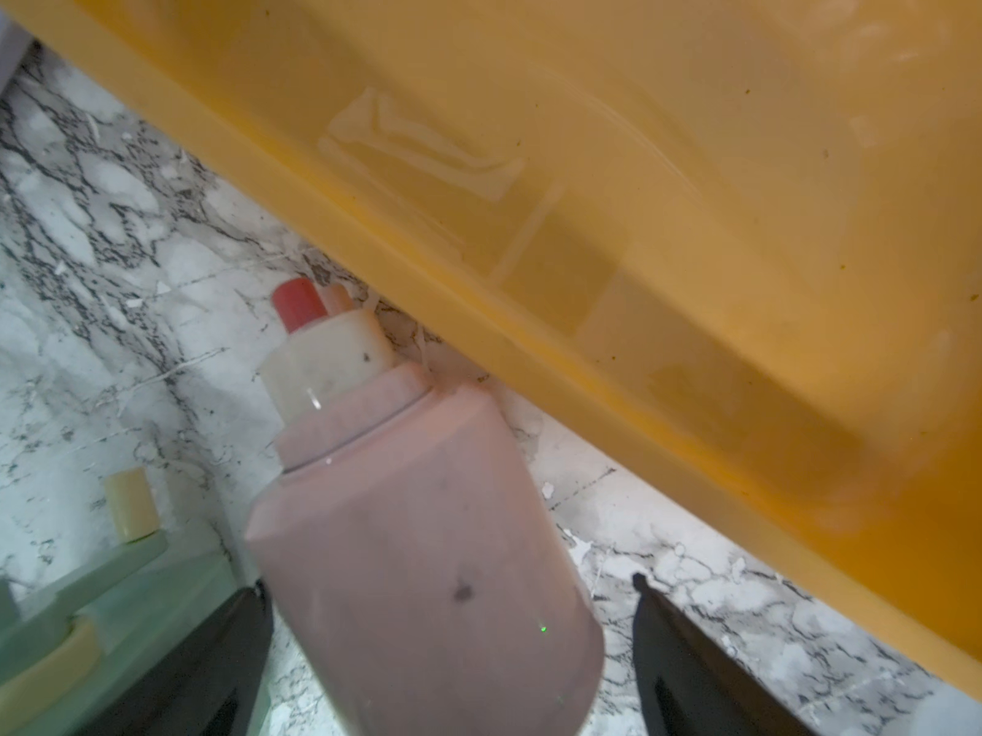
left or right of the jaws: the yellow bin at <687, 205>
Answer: Horizontally, the yellow bin at <687, 205> is offset from the gripper to the right.
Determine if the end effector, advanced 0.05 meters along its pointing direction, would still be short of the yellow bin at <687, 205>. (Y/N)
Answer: Y
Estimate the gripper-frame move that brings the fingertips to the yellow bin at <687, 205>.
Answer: In the end effector's own frame, reaching the yellow bin at <687, 205> takes a move of 0.089 meters right, 0.072 meters up and 0.096 meters forward.
